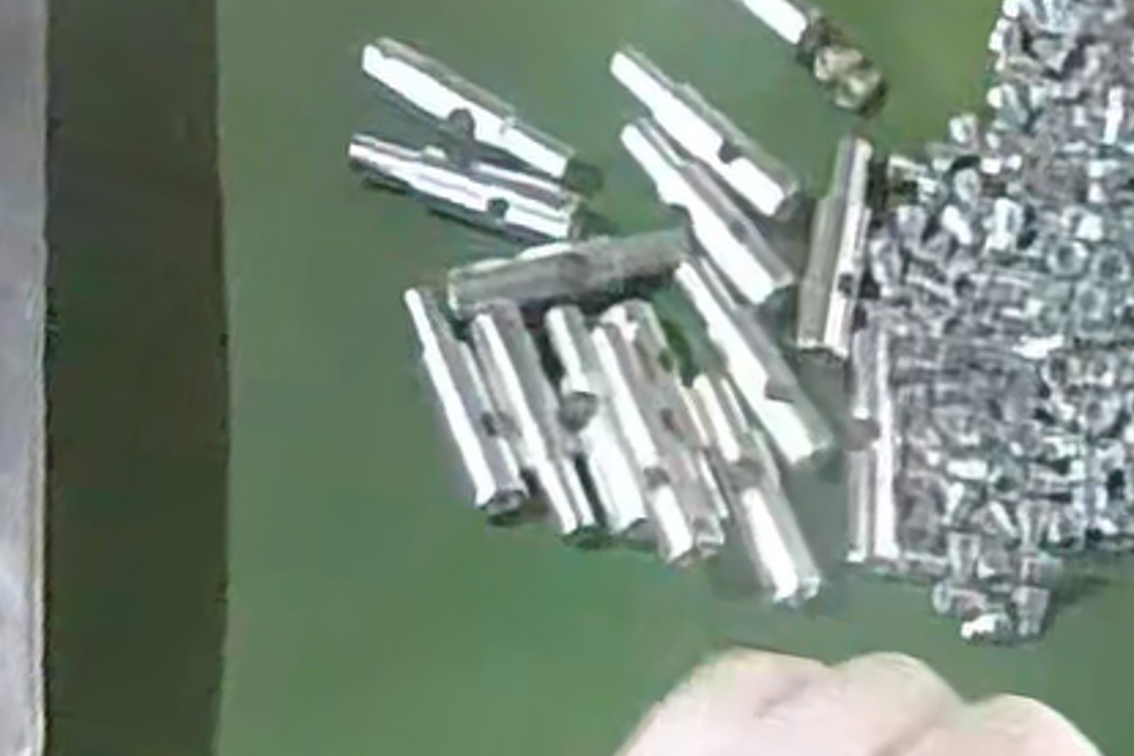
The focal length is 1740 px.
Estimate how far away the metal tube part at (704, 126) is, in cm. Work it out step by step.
Opposite edges: (613, 57), (789, 210)
Real span ≈ 5.0 cm
Apparent span = √((789 - 613)² + (210 - 57)²) = 233 px
Depth = focal length · real span / apparent span = 1740 · 5.0 / 233 = 37.3 cm
